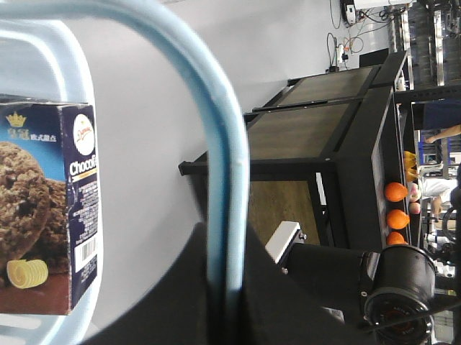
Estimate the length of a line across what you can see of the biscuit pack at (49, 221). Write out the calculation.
Actual size ≈ 13.2 cm
Edge pixels: (49, 102), (49, 313)
Size in pixels = 313 - 102 = 211 px
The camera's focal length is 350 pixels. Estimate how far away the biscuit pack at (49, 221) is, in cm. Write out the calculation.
Depth = focal length · actual size / size in pixels = 350 · 13.2 / 211 = 21.9 cm
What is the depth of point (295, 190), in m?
1.25
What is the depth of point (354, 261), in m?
0.39
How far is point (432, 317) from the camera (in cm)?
32.8
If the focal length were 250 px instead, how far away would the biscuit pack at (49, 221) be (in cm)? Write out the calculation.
Depth = focal length · actual size / size in pixels = 250 · 13.2 / 211 = 15.6 cm
